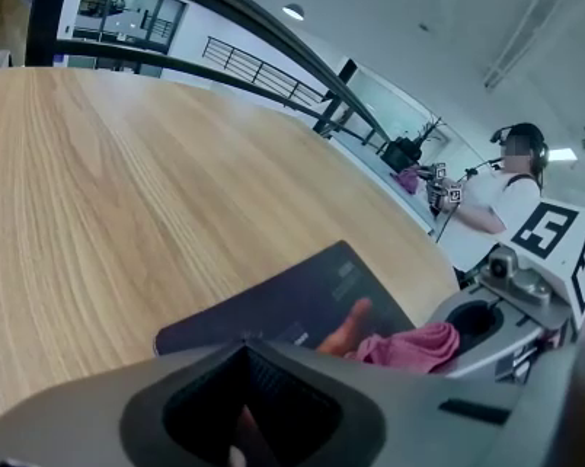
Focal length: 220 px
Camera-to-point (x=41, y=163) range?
~8.7 cm
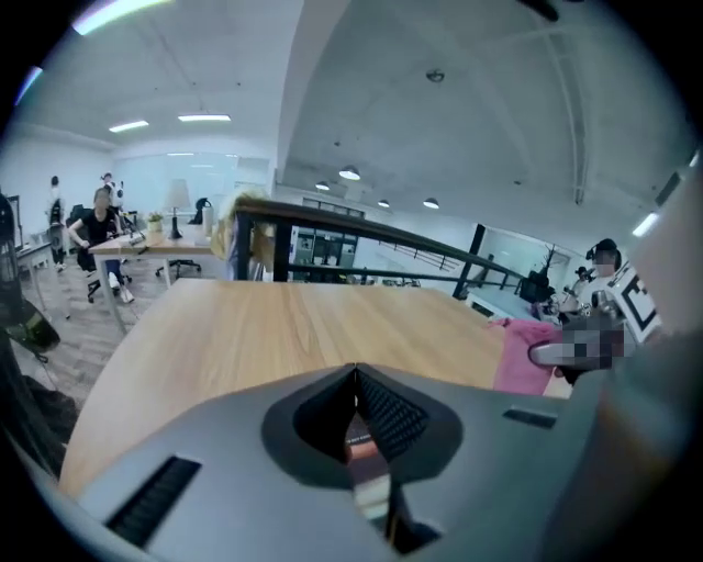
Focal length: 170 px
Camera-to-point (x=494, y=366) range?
~32.6 cm
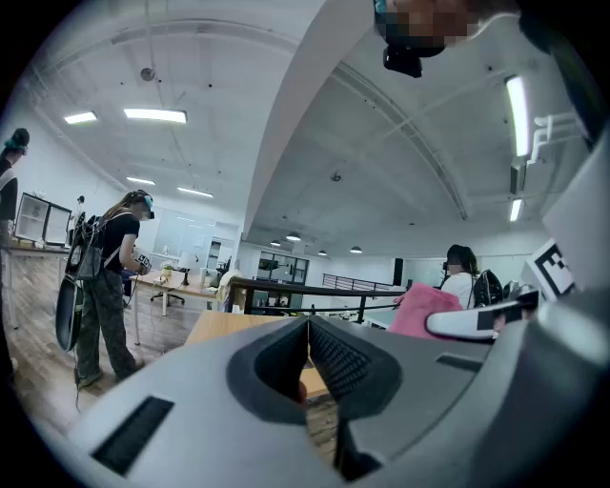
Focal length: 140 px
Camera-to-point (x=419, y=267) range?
~510.3 cm
